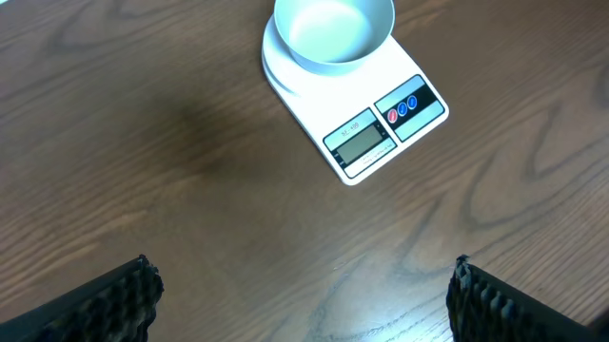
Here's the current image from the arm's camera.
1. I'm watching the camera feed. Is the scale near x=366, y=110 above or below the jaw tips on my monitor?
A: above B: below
A
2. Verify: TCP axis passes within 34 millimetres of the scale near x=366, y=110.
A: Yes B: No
B
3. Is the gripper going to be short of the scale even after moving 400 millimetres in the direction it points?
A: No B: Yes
A
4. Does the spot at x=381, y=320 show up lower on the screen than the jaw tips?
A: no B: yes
B
